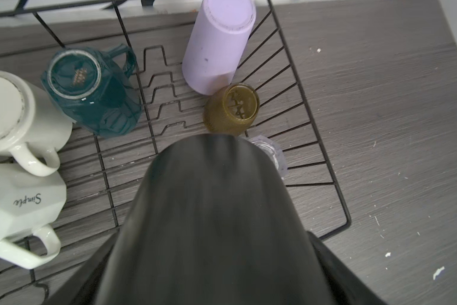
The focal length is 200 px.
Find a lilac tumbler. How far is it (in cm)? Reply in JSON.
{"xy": [228, 12], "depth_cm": 20.5}
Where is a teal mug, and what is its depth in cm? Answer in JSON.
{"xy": [85, 82], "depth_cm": 18.5}
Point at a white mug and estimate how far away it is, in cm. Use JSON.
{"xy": [2, 117], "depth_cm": 19.4}
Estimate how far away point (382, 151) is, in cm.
40.4
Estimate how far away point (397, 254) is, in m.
0.369
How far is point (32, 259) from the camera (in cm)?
20.4
